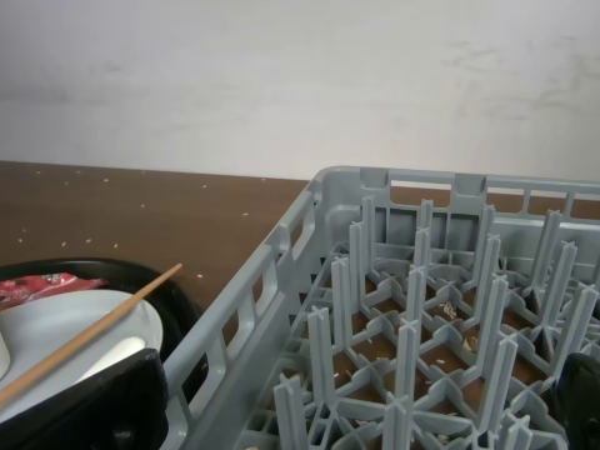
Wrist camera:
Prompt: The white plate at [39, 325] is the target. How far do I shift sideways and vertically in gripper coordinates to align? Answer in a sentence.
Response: It's 28.2 centimeters left and 15.8 centimeters down in the gripper's frame.

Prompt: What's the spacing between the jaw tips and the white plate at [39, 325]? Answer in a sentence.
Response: The fingertips are 38.6 centimeters from the white plate.

